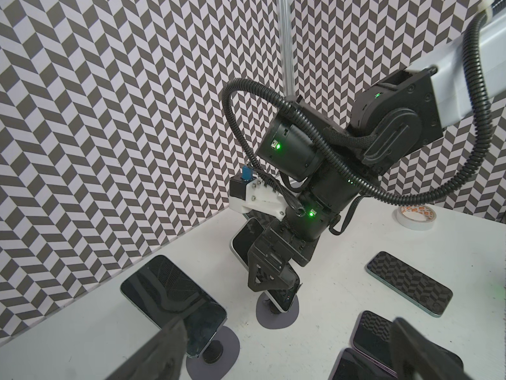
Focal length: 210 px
- left or right to line up w/ the phone stand at 271,319?
[A] right
[B] left
- [B] left
- Along the approach direction, how far is the phone stand at 271,319 past the fingertips?
[A] 0.104 m
[B] 0.146 m
[C] 0.206 m
- [C] 0.206 m
